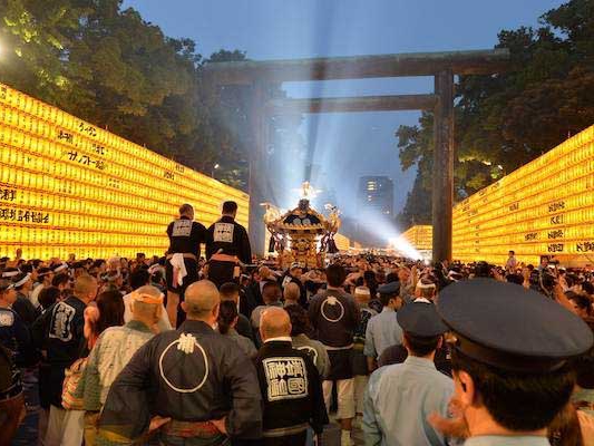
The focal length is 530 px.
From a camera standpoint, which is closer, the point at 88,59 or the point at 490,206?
the point at 88,59

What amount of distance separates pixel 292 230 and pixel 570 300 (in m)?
13.3

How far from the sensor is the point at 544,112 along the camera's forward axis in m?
24.3

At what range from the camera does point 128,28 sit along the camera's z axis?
64.2 feet

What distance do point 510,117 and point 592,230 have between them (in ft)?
40.5

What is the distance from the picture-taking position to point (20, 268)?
9.93m

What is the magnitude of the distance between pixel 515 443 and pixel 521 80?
29.6 meters

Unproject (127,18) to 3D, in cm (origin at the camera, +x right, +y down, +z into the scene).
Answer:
(-618, -746, 1948)

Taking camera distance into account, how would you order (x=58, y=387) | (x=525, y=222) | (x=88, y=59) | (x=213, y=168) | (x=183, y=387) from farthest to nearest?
(x=213, y=168) > (x=525, y=222) > (x=88, y=59) > (x=58, y=387) > (x=183, y=387)

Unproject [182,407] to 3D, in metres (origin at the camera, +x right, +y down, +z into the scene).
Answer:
(-0.67, 1.08, 3.11)

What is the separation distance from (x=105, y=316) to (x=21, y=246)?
1061 centimetres

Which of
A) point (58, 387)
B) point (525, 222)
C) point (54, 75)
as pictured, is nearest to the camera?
point (58, 387)

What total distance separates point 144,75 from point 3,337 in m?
18.0

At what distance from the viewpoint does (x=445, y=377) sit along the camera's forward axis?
9.69 ft

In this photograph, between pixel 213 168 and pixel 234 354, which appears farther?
pixel 213 168

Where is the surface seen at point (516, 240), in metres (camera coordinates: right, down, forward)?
(9.85, 0.78, 23.66)

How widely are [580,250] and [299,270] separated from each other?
10.2m

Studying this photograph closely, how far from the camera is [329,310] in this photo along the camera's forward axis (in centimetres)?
624

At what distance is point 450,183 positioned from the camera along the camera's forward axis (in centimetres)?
2679

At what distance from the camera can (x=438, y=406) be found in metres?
2.84

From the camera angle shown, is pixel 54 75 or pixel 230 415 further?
pixel 54 75

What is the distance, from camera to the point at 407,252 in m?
74.5

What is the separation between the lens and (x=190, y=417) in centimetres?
311
